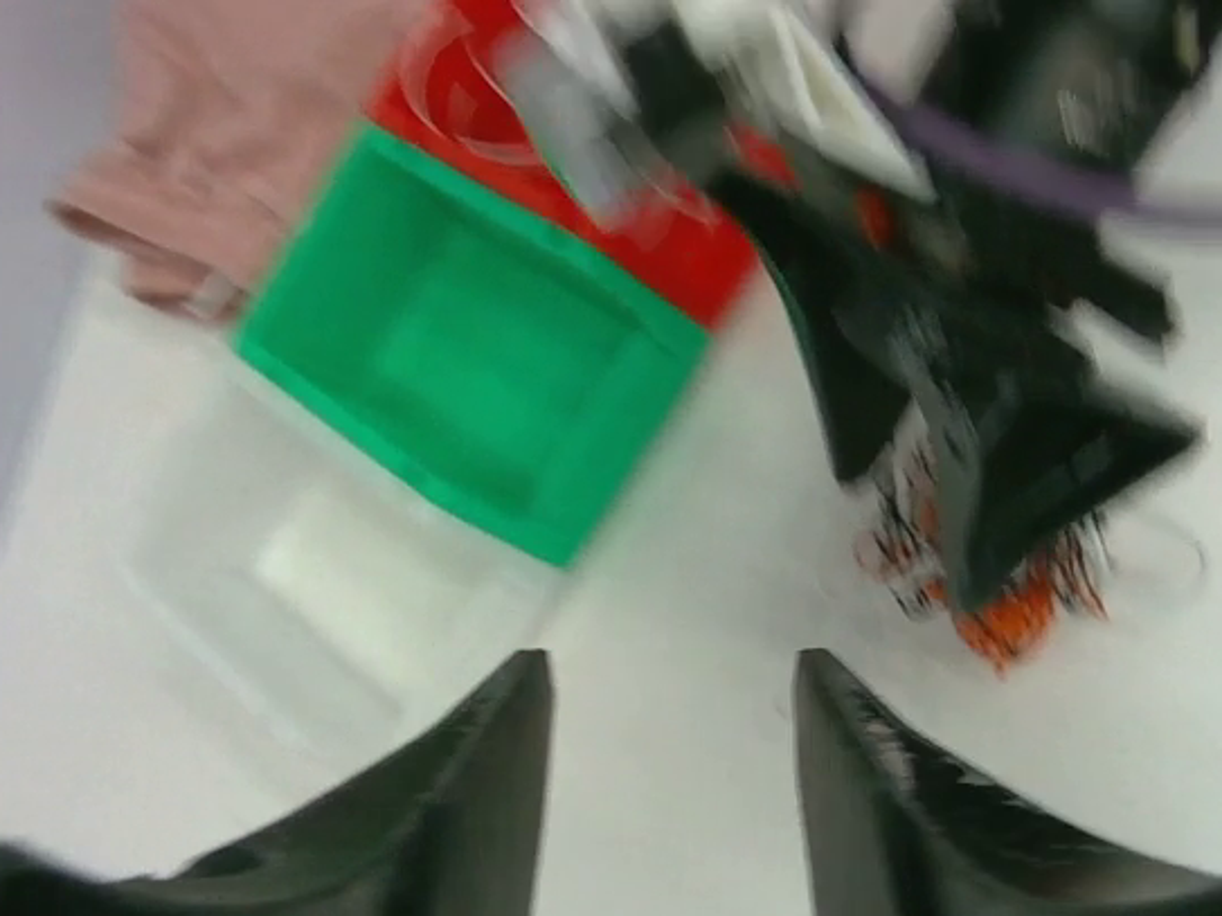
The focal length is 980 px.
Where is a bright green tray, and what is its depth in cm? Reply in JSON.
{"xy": [453, 327], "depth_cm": 49.3}
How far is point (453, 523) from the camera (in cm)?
48.1
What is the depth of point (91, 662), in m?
0.554
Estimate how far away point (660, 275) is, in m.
0.398
